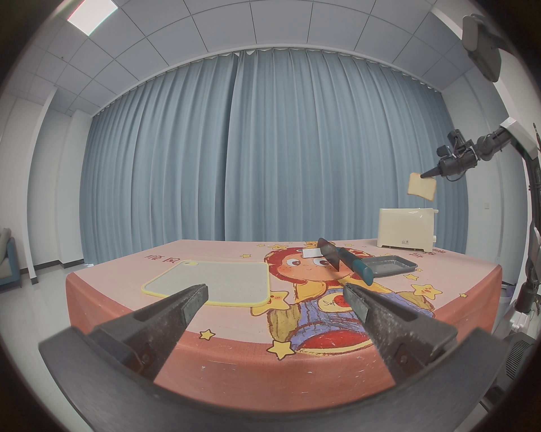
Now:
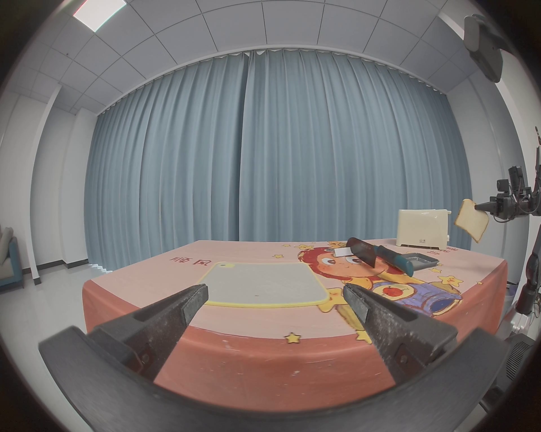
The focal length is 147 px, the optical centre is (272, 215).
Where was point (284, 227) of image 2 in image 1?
[269, 227]
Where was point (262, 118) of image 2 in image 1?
[249, 118]
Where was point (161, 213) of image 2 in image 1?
[151, 213]
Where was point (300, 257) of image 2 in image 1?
[266, 258]
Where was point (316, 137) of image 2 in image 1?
[303, 136]
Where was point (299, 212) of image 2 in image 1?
[284, 211]
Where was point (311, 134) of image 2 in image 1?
[297, 133]
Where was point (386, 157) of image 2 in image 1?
[376, 156]
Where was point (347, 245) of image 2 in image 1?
[318, 245]
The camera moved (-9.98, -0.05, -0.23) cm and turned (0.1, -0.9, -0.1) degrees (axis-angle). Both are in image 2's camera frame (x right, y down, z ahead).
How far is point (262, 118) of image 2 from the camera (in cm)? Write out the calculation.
In image 1: (249, 118)
Lens distortion: too large to triangulate
Depth by eye ≈ 116.6 cm
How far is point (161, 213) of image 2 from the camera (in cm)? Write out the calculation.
In image 1: (151, 213)
Lens distortion: too large to triangulate
Depth by eye ≈ 126.1 cm
